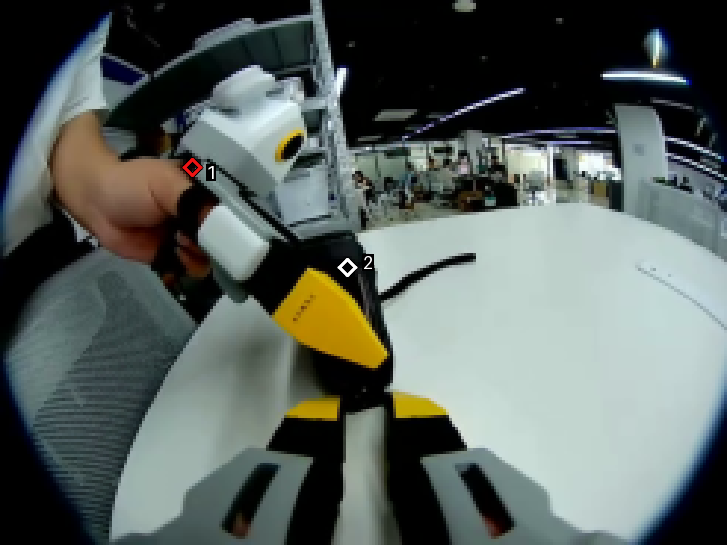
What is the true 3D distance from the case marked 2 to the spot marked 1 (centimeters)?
~11.7 cm

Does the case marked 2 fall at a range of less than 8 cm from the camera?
no

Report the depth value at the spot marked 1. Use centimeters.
~10.6 cm

